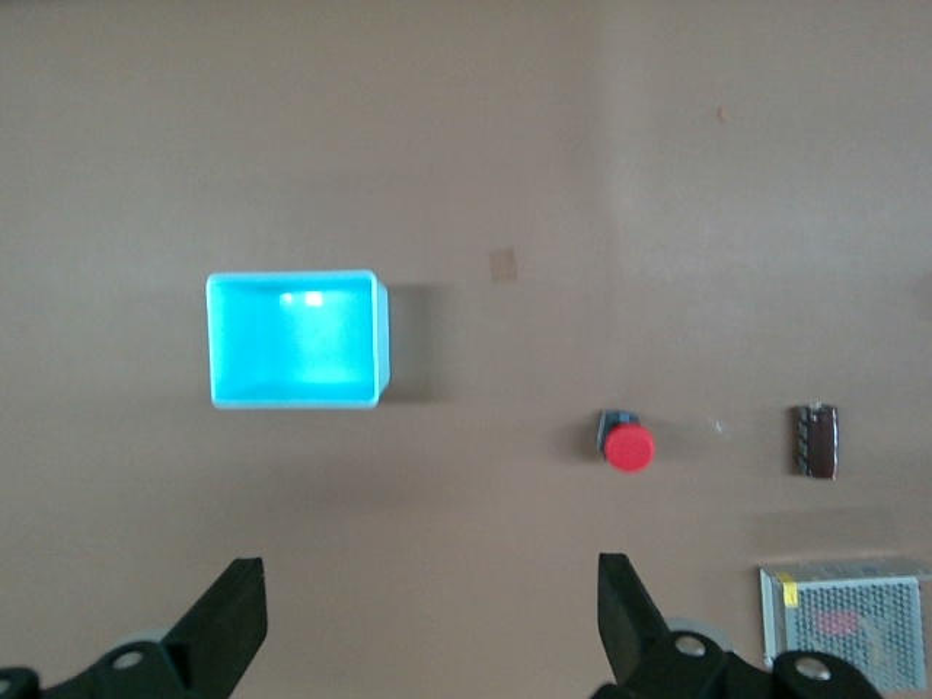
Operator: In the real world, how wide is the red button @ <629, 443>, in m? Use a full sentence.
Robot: The red button @ <629, 443> is approximately 0.038 metres in width.
